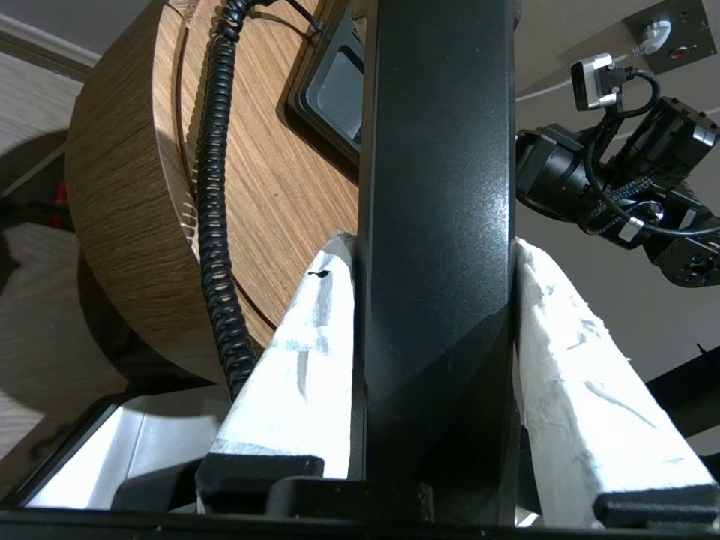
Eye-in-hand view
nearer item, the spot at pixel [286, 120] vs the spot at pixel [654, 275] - the spot at pixel [286, 120]
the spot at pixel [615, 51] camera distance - 733 millimetres
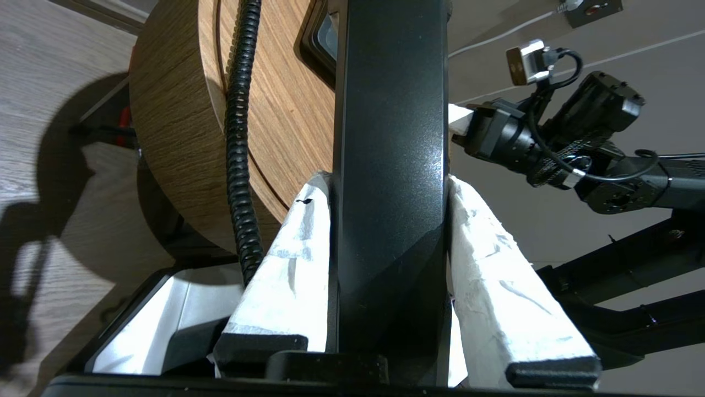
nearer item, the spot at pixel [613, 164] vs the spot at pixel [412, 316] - the spot at pixel [412, 316]
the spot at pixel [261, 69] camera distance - 303 millimetres
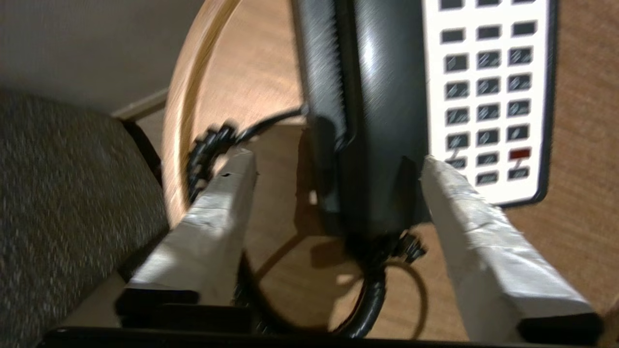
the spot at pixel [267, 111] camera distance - 213 millimetres
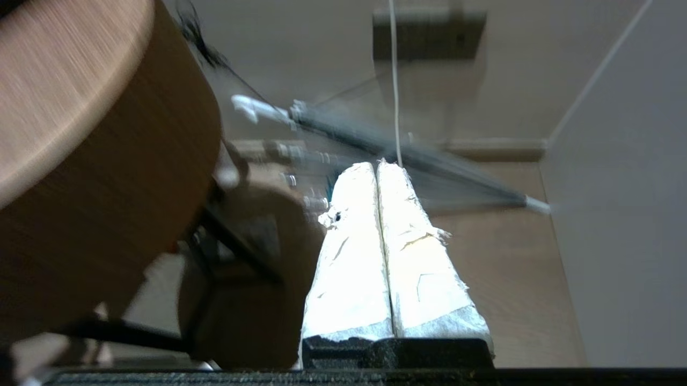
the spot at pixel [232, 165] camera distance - 904 millimetres
